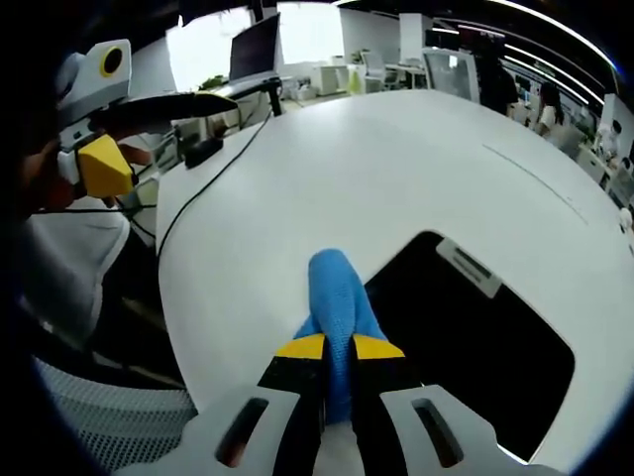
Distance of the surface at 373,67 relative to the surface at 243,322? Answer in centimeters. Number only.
369.2

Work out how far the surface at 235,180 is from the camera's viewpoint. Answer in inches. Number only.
11.1

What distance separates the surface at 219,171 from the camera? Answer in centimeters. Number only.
31.4

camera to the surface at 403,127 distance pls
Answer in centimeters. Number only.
35.8

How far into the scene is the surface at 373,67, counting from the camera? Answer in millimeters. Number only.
2396

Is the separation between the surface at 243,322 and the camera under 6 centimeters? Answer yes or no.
No

